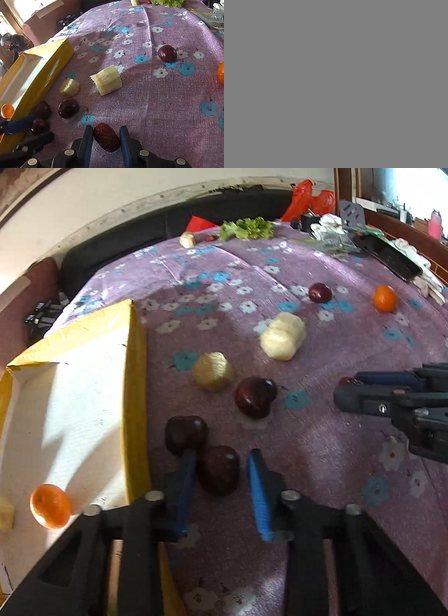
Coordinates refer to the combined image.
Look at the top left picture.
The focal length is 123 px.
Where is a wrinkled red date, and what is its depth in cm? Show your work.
Pixel: (106, 137)
Edge pixels: (98, 144), (114, 131)
Apparent span = √((114 − 98)² + (144 − 131)²) = 21 px
Real span ≈ 1.9 cm
Distance from the camera = focal length × real span ÷ apparent span = 123 × 1.9 ÷ 21 = 11.1 cm
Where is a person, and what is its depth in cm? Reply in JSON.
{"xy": [14, 43], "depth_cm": 156.6}
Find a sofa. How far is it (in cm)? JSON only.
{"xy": [51, 13], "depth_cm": 105.2}
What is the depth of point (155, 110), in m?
0.126
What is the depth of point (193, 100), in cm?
11.2
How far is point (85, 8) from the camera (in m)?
1.272
